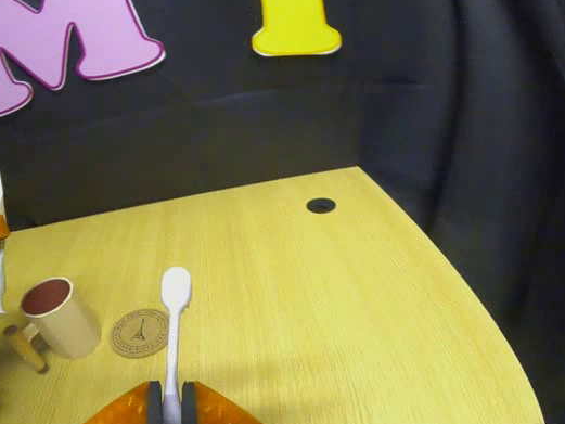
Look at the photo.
Question: Where along the depth axis is the wooden desktop at <330, 321>, counting from the camera?
Answer: 40.9 centimetres

Question: Where along the depth axis is the cream cup at <60, 319>, counting from the camera?
Answer: 32.3 centimetres

Question: Where along the depth axis is pixel <92, 21>, counting from the camera?
Answer: 42.5 centimetres

